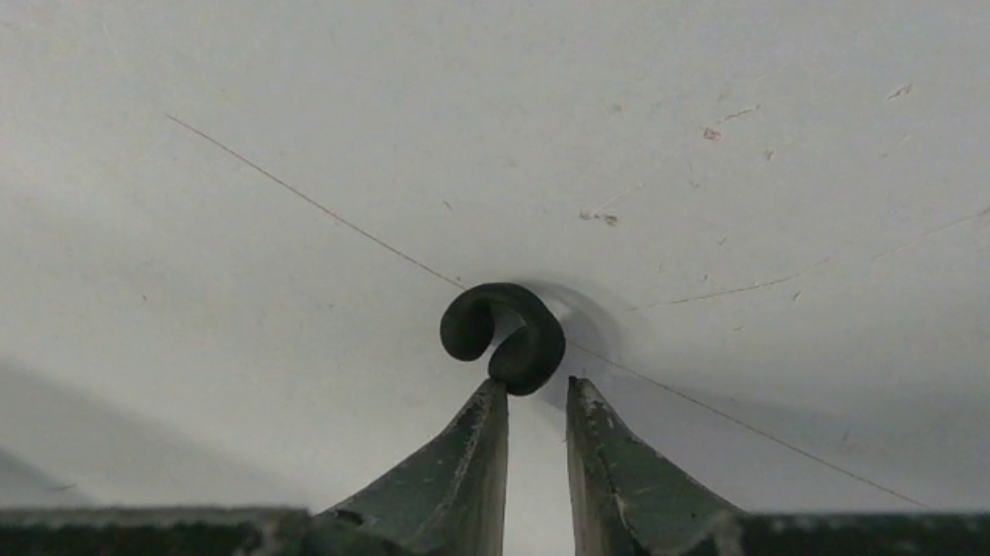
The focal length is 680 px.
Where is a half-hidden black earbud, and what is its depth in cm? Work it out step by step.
Location: (530, 352)
Edges: (454, 300), (557, 366)
Apparent size = √((557 - 454)² + (366 - 300)²) = 122 px
Actual size ≈ 2.7 cm
Distance = focal length · actual size / apparent size = 680 · 2.7 / 122 = 15.0 cm
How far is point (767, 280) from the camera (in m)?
0.134
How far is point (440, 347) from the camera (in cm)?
15.9
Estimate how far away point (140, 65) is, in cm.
13.8
